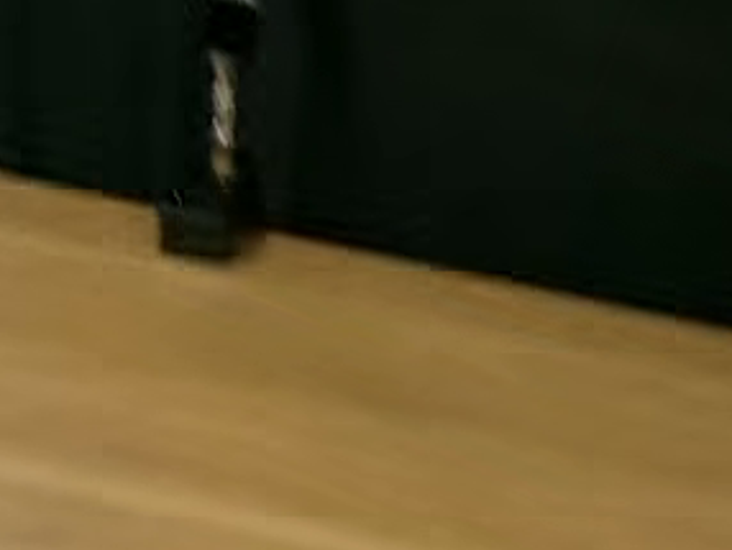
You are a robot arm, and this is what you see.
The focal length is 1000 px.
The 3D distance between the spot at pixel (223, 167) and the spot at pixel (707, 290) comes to 34.3cm.
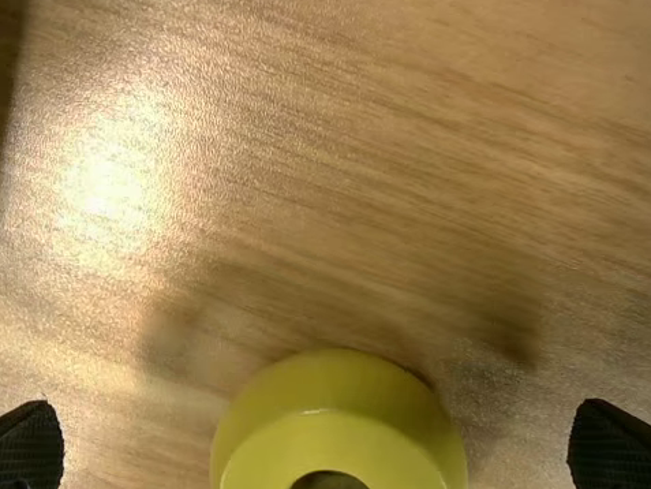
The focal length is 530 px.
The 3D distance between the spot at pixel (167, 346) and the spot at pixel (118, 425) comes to 2.5cm.
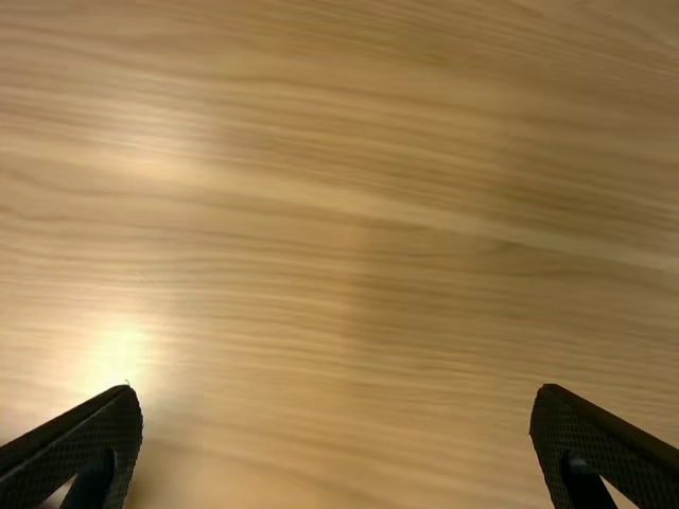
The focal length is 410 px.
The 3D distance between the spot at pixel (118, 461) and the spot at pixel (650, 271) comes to 29.8cm.
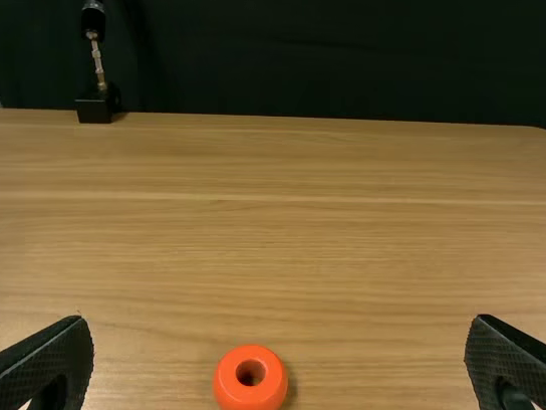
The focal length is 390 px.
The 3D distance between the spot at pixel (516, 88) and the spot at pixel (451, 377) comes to 59.5cm.
